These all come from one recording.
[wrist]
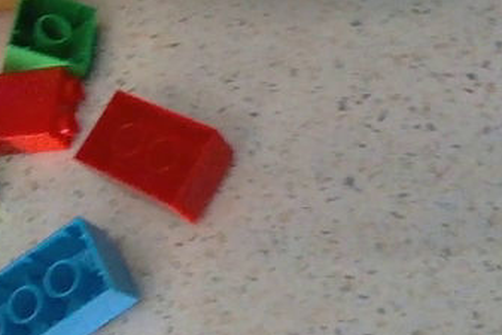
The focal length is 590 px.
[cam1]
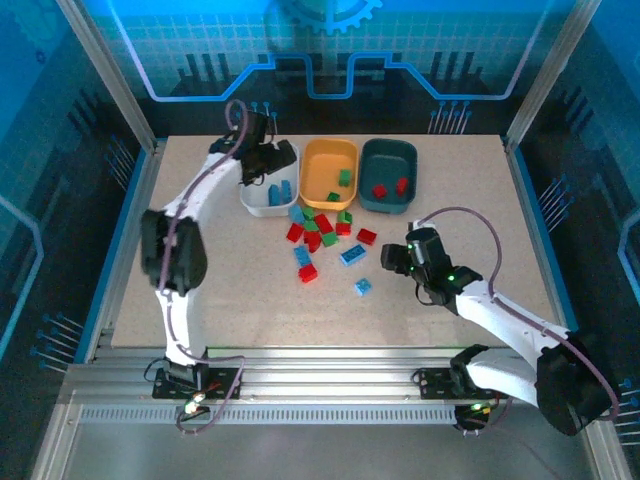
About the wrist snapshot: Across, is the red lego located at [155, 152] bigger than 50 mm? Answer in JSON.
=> {"answer": false}
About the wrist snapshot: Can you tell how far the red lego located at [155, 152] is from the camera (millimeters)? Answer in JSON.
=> {"answer_mm": 207}
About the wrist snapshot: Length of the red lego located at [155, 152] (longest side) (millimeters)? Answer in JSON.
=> {"answer_mm": 52}
